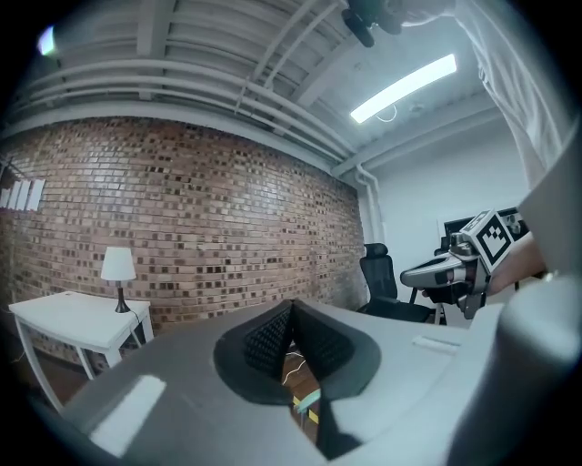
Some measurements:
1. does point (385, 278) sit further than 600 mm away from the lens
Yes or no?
Yes.
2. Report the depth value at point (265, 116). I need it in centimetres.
Approximately 141.6 cm.
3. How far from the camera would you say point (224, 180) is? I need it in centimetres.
Approximately 114.4 cm.
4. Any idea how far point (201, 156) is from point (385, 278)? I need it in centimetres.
Approximately 228.1 cm.
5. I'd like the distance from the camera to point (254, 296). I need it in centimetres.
Approximately 113.8 cm.
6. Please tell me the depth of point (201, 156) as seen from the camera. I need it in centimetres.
Approximately 103.6 cm.
